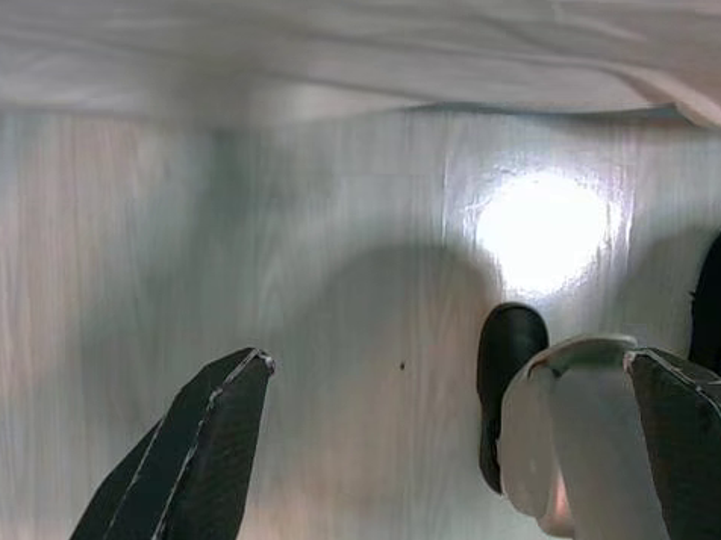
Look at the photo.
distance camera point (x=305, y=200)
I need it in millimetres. approx. 587 mm
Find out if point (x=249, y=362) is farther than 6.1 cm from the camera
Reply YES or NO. YES
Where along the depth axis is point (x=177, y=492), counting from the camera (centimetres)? approx. 7.4 cm
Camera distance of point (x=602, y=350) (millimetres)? approx. 316 mm
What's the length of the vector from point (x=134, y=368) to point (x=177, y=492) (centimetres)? approx. 58.8 cm
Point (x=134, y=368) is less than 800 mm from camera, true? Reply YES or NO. YES
